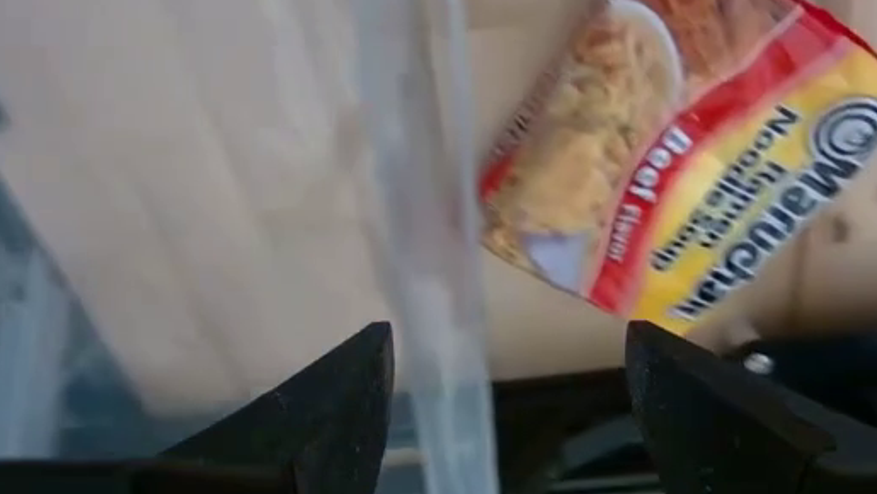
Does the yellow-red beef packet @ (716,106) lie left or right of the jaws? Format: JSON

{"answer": "right"}

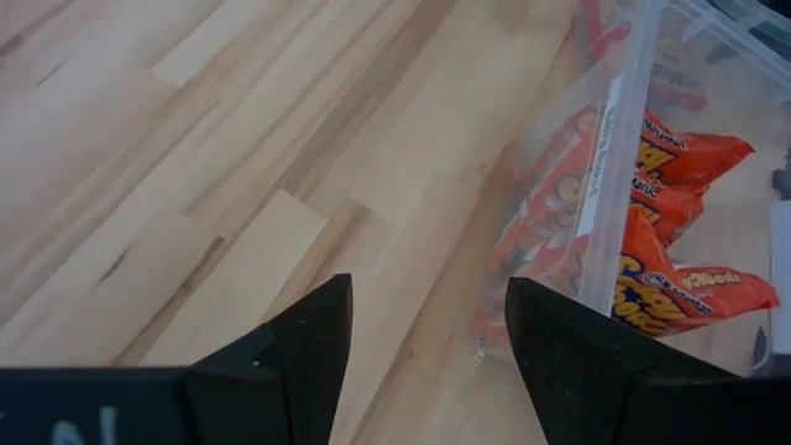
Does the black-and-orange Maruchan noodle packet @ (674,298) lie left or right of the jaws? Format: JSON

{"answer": "right"}

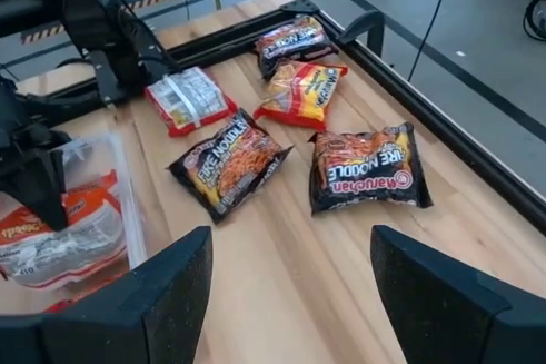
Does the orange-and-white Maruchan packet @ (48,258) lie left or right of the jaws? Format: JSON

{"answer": "left"}

